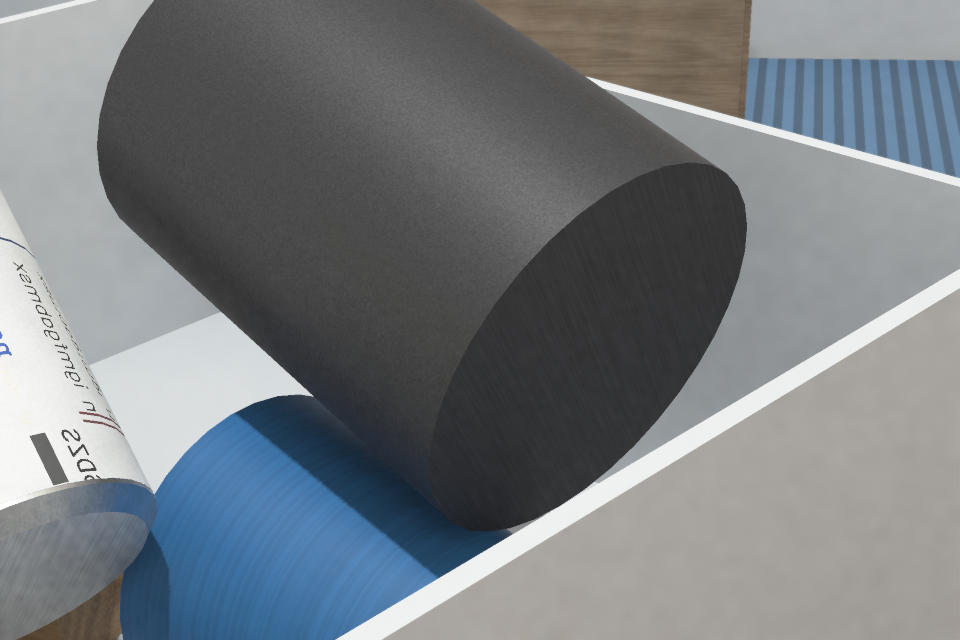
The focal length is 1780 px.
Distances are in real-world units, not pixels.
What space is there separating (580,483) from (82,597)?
10.7 centimetres

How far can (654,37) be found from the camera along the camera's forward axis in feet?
6.93

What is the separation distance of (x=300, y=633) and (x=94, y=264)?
0.796 feet

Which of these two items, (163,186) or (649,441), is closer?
(163,186)

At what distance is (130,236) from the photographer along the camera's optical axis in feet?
1.87

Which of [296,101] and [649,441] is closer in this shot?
[296,101]

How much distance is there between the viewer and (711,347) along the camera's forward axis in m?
0.46

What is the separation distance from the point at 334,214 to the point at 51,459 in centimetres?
7.0

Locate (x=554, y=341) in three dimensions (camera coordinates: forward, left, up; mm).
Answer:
(336, -14, -4)

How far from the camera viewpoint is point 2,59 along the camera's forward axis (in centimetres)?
51.6

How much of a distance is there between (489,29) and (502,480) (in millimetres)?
91

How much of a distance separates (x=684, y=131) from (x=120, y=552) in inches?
6.93

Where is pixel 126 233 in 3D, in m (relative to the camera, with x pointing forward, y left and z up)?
(0.569, 0.113, 0.028)

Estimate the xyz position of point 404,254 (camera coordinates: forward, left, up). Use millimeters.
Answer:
(325, 14, 12)

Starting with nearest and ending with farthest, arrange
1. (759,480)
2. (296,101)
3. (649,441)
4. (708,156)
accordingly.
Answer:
(759,480), (296,101), (708,156), (649,441)

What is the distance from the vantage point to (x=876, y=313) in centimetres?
42.0

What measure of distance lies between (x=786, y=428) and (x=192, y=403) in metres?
0.28

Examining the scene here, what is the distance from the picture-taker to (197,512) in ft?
1.21

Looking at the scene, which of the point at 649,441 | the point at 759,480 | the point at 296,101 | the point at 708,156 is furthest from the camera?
the point at 649,441

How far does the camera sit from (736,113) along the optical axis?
2.15 m

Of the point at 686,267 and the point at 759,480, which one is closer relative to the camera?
the point at 759,480

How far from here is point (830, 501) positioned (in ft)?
1.09

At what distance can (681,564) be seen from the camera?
297mm
